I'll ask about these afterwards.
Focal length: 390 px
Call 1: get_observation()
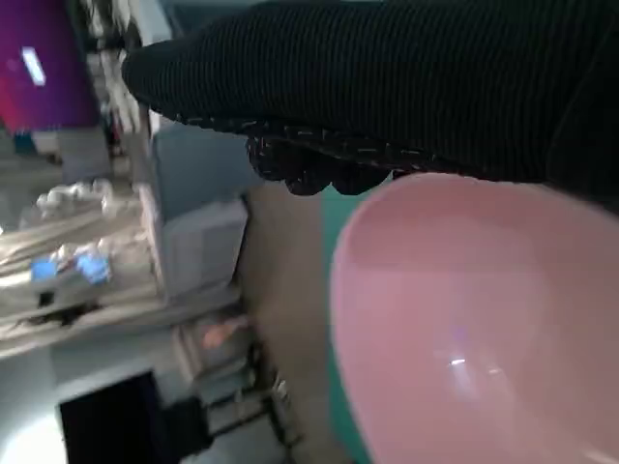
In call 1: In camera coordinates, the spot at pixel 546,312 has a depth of 20.1 cm.
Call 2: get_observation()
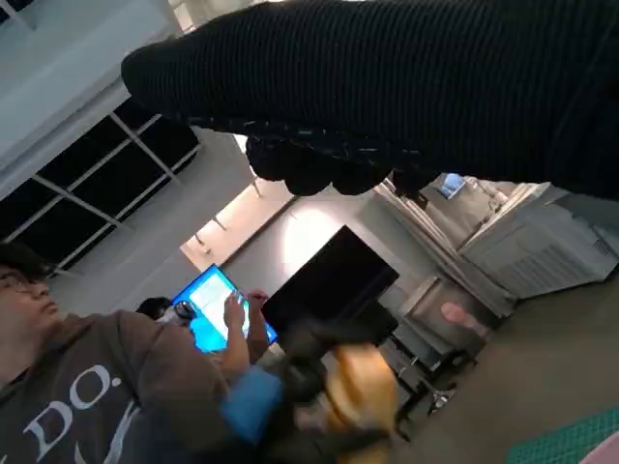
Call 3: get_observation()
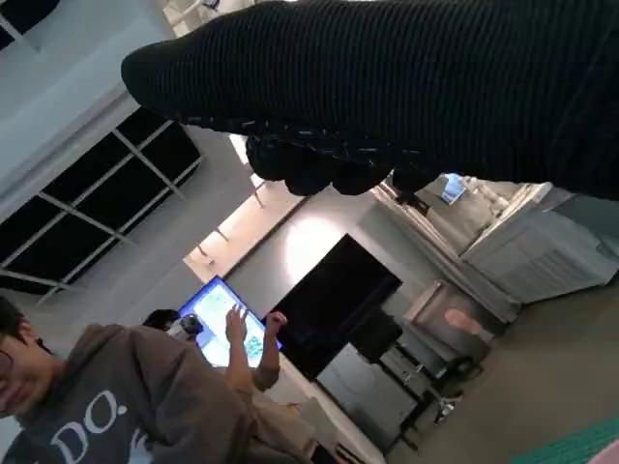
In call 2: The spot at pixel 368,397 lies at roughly 29.6 cm from the camera.
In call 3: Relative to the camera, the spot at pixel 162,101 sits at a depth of 8.5 cm.
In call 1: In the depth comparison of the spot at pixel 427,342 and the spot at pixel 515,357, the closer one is the spot at pixel 515,357.
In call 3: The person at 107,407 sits 60.1 cm from the camera.
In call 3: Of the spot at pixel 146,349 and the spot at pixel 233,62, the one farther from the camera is the spot at pixel 146,349.
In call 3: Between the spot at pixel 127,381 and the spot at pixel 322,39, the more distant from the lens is the spot at pixel 127,381.
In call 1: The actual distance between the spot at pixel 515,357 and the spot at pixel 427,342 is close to 5.3 cm.
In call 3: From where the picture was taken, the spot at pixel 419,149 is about 6.4 cm away.
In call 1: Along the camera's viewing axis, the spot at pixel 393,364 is 25.6 cm out.
